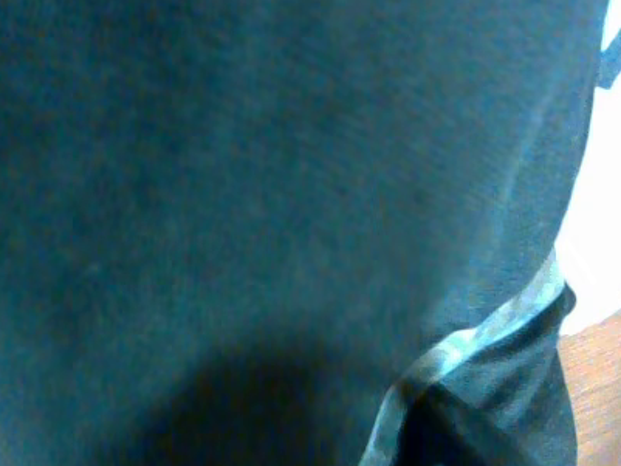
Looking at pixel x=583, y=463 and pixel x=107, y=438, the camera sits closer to pixel x=107, y=438.
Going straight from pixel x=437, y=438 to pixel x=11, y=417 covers 0.069 metres.
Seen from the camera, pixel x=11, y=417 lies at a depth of 0.081 metres.
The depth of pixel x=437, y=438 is 0.081 metres.
